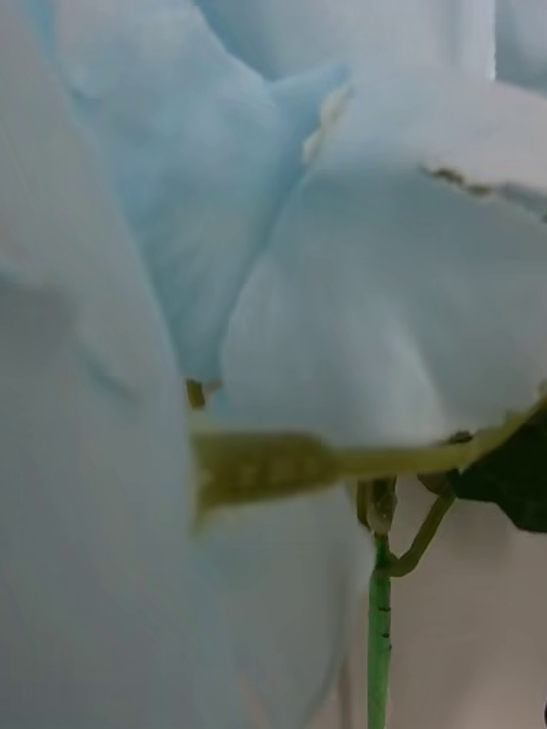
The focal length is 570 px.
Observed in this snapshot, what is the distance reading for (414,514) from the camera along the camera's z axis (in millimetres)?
117

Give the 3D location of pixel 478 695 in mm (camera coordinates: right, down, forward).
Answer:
(46, 75, 124)

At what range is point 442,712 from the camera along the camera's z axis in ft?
0.410

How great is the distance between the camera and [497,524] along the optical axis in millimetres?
117

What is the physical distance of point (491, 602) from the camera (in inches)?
4.74

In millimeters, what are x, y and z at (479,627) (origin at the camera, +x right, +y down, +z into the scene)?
(45, 58, 121)

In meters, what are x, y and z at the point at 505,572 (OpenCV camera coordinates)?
(0.050, 0.045, 0.119)

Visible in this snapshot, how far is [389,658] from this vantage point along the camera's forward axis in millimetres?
123

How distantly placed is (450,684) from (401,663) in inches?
0.50

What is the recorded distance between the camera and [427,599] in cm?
12.0

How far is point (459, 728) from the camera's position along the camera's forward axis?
12.6 centimetres

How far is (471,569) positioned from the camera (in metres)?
0.119

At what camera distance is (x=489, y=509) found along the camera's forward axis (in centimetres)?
11.7
